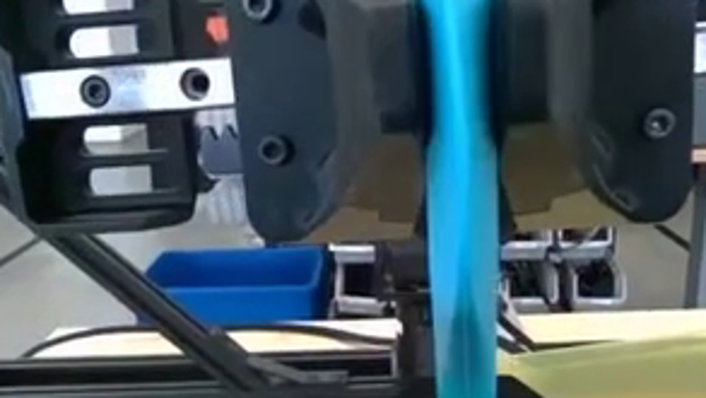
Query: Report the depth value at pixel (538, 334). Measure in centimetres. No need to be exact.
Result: approximately 70 cm
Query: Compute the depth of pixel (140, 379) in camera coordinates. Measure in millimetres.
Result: approximately 608 mm
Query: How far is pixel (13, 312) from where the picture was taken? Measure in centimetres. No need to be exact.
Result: approximately 292 cm
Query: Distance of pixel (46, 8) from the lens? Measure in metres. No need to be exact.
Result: approximately 0.17 m
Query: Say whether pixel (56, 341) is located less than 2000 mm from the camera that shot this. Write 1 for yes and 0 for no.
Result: 1
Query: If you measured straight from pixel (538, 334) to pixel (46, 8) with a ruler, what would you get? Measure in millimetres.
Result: approximately 603 mm
